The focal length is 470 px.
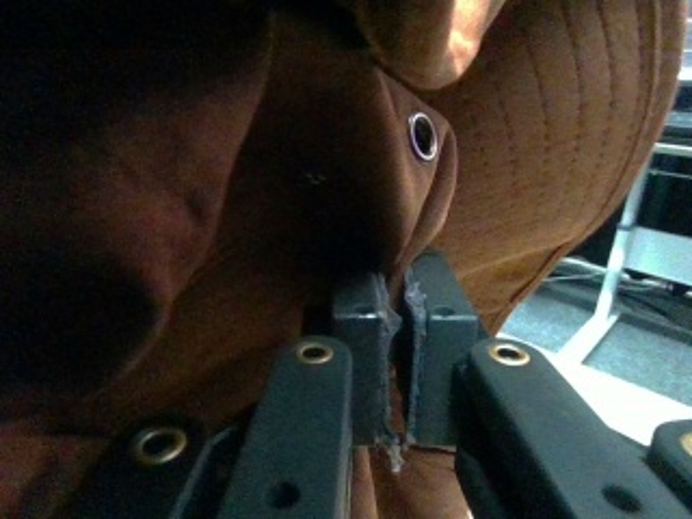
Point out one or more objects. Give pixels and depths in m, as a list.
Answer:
- metal eyelet [422, 135]: 0.098 m

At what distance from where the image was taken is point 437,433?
0.270 ft

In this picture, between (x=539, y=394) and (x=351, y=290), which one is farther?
(x=351, y=290)

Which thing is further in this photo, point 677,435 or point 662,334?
point 662,334

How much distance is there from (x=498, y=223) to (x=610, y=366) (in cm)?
162.0

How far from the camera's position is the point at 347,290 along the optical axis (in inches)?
3.58

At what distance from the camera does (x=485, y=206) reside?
14.4 centimetres

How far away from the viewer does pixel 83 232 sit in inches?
3.13

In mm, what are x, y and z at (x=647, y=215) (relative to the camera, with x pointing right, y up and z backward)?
(1092, 161, -1715)

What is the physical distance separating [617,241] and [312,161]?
1.736 m

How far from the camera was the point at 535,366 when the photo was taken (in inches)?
2.80

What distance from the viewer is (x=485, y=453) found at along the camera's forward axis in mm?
70

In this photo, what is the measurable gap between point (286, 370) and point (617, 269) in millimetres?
1784

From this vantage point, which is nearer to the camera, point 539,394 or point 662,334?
point 539,394

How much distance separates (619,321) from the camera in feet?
5.780

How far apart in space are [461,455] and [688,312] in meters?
2.174

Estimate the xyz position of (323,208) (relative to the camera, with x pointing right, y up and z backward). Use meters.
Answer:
(-0.005, 0.010, -0.094)

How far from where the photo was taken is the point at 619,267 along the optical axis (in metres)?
1.592
